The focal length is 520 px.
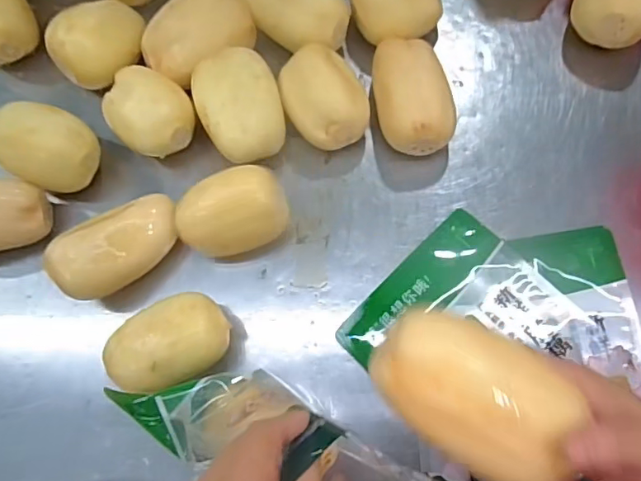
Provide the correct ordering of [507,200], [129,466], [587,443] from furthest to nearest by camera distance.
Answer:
[507,200] → [129,466] → [587,443]

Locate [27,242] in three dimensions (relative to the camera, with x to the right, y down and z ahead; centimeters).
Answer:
(-31.4, 0.5, 59.8)

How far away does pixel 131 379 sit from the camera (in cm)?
49.3

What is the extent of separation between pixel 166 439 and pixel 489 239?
371mm

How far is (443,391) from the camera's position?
0.824 ft

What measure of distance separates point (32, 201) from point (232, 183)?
217 mm

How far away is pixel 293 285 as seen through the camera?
567mm

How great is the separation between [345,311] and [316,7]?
34.0cm

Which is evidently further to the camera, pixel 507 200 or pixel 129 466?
pixel 507 200

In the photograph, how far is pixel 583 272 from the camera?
1.729ft

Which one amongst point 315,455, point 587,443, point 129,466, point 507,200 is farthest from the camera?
point 507,200

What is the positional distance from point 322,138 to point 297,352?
0.230 metres

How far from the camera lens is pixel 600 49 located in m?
0.613

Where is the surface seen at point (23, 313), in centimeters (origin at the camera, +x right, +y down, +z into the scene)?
(-31.9, 8.2, 59.0)

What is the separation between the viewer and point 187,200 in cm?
54.2

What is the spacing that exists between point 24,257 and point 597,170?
657 millimetres

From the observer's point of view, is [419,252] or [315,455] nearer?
[315,455]

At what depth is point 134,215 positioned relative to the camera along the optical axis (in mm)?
551

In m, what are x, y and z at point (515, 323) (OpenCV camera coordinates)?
(0.203, 0.086, 0.520)

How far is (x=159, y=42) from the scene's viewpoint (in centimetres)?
61.6

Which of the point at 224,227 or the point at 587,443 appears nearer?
the point at 587,443

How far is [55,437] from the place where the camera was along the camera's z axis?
1.729 feet

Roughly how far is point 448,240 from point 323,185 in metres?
0.154
